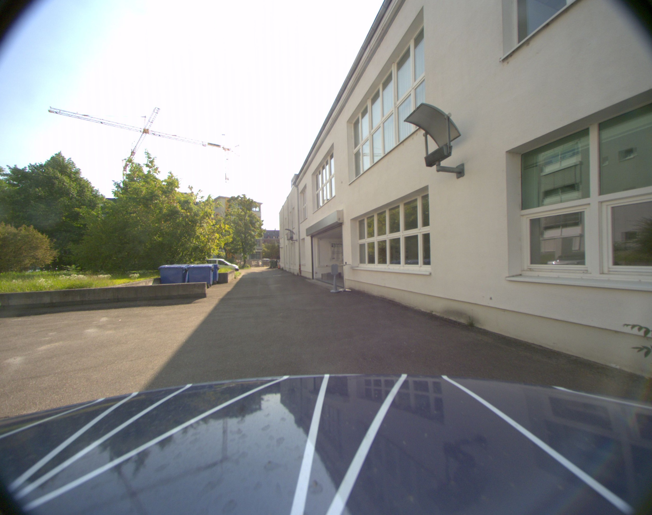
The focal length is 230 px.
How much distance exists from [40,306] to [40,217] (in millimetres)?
24528

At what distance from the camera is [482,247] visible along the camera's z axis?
4.18 metres

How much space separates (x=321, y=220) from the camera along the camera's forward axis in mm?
14074

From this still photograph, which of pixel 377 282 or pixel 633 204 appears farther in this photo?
pixel 377 282

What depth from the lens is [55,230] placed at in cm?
2332

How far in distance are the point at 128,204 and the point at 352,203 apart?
48.4 feet

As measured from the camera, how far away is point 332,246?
680 inches

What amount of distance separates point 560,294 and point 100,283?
1302cm

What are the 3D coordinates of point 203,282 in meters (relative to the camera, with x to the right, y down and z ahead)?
(-6.84, 1.22, 12.65)

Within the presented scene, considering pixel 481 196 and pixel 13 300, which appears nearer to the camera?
pixel 481 196

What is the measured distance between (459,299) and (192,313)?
7484mm

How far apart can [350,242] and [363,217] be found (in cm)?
155

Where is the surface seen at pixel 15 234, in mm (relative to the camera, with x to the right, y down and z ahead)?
(-17902, -1469, 13152)

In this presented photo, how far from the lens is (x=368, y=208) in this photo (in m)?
8.33

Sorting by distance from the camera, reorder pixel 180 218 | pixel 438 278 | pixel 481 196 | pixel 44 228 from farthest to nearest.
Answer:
pixel 44 228, pixel 180 218, pixel 438 278, pixel 481 196

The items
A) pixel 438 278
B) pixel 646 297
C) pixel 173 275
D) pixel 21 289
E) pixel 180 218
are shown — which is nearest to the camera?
pixel 646 297

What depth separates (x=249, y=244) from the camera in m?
43.7

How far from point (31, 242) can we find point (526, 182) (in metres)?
23.2

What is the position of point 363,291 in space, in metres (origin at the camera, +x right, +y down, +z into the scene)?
(1.44, 1.25, 8.99)

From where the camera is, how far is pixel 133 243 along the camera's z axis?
45.7ft

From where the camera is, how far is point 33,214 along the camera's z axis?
21660mm

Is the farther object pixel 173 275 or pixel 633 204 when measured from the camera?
pixel 173 275

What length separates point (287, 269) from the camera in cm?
2966
